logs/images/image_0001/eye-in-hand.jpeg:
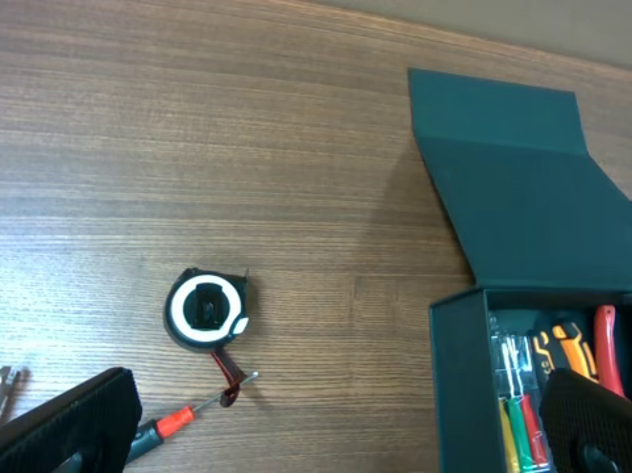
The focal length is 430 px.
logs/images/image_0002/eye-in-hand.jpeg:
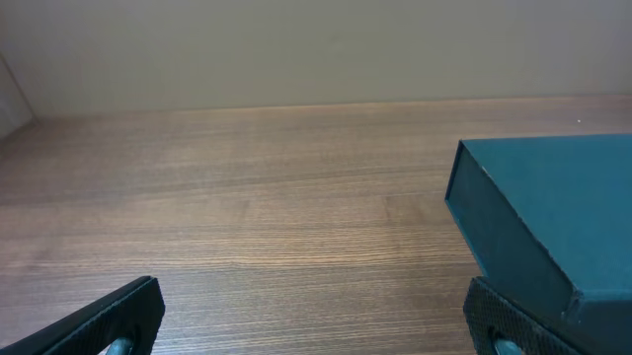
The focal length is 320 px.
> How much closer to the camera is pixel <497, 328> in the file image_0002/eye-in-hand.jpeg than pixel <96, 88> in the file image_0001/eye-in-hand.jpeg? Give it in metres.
0.286
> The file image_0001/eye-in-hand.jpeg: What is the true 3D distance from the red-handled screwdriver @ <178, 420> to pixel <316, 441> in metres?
0.098
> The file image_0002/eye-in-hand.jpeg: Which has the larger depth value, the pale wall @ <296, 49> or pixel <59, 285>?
pale wall @ <296, 49>
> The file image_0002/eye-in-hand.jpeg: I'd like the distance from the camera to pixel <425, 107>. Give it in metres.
0.587
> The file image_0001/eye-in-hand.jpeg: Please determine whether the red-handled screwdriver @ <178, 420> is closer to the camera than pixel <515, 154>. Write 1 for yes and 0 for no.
1
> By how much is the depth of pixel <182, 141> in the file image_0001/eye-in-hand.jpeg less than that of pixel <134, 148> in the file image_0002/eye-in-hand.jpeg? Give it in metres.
0.136
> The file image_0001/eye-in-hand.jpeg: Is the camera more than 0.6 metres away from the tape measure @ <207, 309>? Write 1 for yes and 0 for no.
0
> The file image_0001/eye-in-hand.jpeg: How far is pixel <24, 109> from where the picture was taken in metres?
0.350
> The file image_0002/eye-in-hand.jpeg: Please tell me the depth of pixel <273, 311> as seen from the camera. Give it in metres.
0.268
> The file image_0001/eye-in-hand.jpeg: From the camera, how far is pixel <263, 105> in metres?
0.389
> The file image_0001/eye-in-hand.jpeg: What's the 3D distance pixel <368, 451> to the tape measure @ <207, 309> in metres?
0.159
